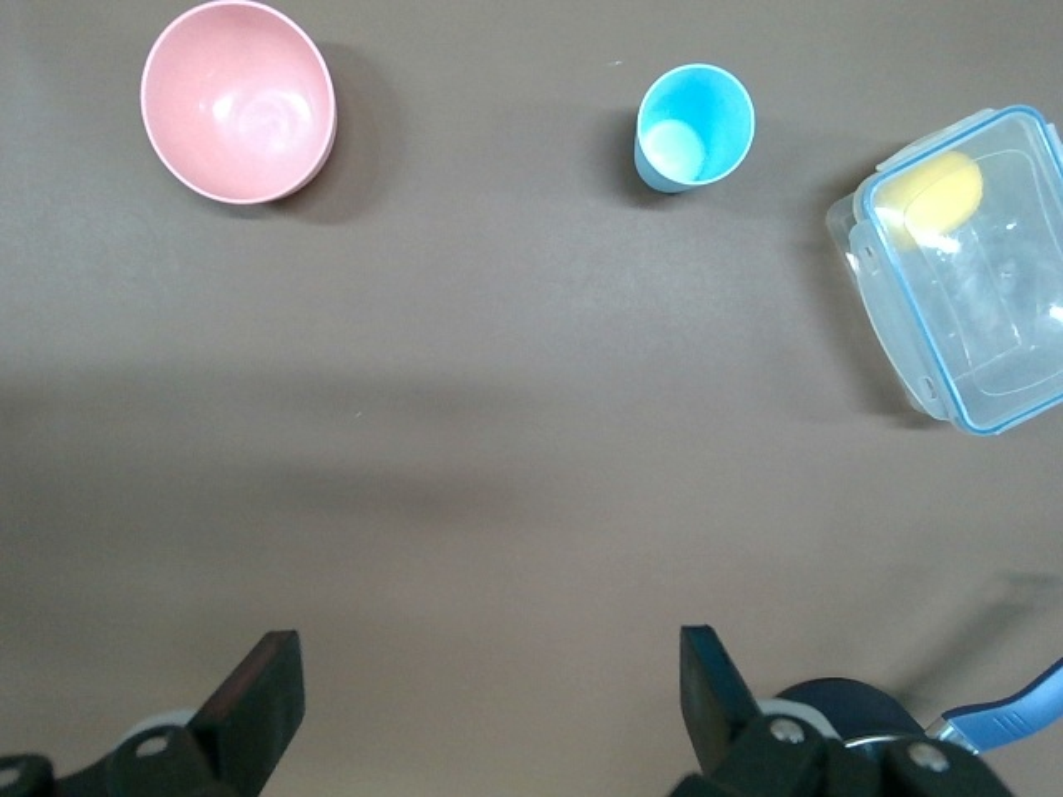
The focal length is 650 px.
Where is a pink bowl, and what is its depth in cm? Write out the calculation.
Location: (238, 98)
Edge pixels: (142, 102), (334, 102)
Span in pixels = 334 − 142 = 192 px
Real span ≈ 13.2 cm
Distance = focal length × real span ÷ span in pixels = 650 × 13.2 ÷ 192 = 44.7 cm
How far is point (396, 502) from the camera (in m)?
0.53
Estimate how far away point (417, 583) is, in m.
0.54
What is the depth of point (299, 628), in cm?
54.6
